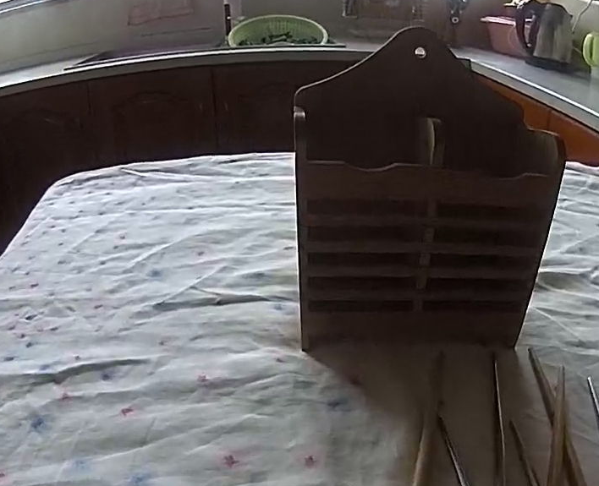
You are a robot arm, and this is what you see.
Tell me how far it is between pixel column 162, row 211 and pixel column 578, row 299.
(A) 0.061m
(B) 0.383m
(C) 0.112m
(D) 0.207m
B
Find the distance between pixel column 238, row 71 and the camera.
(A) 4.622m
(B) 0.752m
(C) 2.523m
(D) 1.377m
D
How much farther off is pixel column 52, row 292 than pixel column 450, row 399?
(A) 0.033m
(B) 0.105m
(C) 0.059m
B
